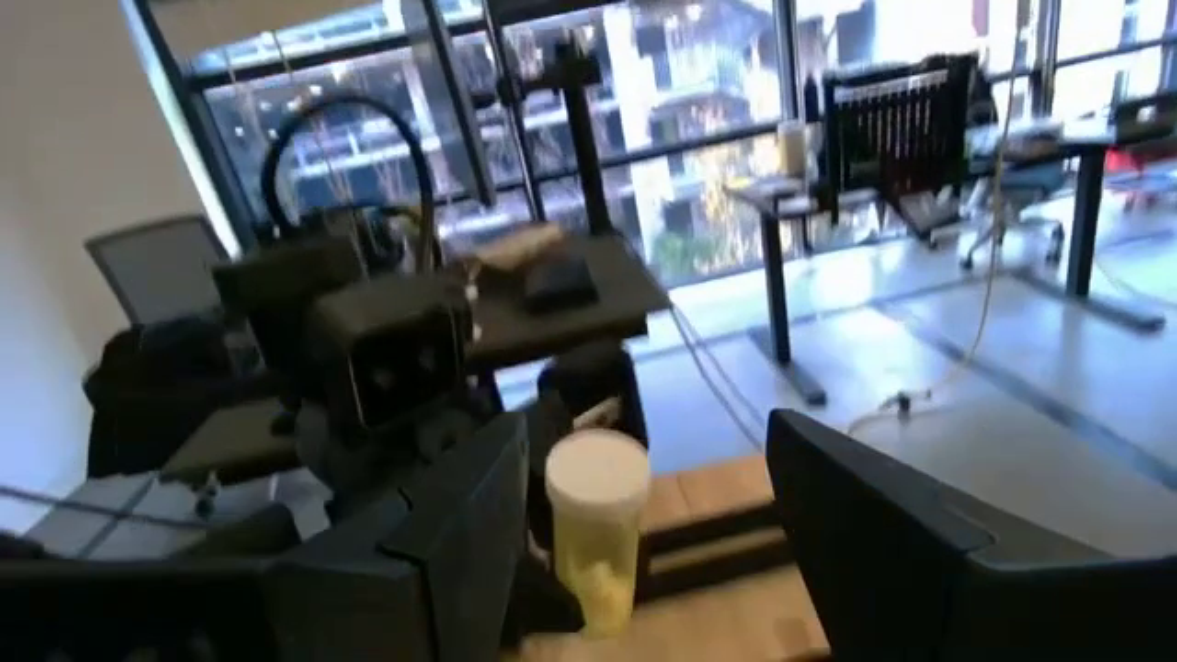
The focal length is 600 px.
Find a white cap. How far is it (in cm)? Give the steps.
Position in the image: (598, 462)
Edge pixels: (547, 473), (650, 473)
Apparent size = 650 − 547 = 103 px
Real size ≈ 2.6 cm
Depth = focal length × real size / apparent size = 600 × 2.6 / 103 = 15.1 cm
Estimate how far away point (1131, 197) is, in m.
3.579
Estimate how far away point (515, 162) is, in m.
3.354
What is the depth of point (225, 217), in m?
3.223
